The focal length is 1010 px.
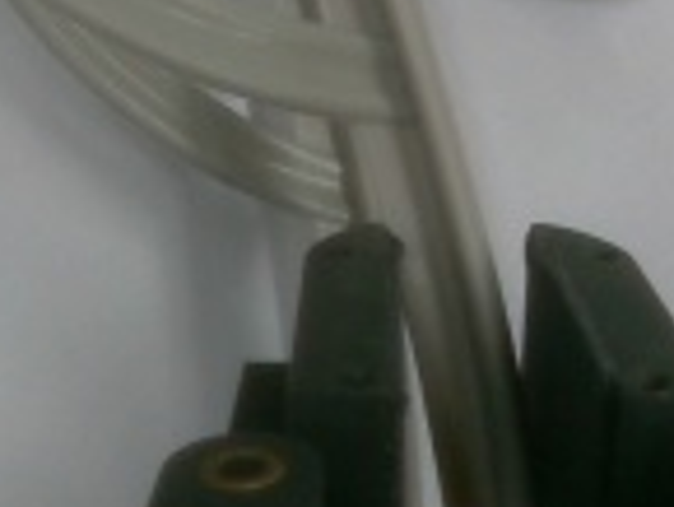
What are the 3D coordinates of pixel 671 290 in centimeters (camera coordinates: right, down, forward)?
(5.4, 0.6, 16.0)

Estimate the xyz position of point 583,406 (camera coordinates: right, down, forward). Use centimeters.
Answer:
(1.9, 1.2, 7.9)

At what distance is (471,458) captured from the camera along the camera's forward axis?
9.3 cm

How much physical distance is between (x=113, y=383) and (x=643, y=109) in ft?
0.319

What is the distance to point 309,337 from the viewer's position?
8.1cm

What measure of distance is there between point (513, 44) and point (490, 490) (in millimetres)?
92

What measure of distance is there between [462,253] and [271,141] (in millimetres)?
39

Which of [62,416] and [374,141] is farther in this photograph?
[62,416]

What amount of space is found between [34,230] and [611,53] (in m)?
0.098

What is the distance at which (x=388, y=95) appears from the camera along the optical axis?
0.328 ft

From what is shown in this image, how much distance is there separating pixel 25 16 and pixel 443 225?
0.239 ft

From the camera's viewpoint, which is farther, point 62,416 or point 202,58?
point 62,416

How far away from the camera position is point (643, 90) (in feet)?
0.555

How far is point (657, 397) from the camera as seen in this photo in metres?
0.073

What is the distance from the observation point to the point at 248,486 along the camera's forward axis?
0.067 m

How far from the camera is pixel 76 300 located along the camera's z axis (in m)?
0.133

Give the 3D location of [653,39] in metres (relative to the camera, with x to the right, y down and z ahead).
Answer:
(0.055, -0.037, 0.173)

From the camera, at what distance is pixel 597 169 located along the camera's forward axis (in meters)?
0.162

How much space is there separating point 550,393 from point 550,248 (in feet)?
0.048

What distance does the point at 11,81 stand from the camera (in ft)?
0.454
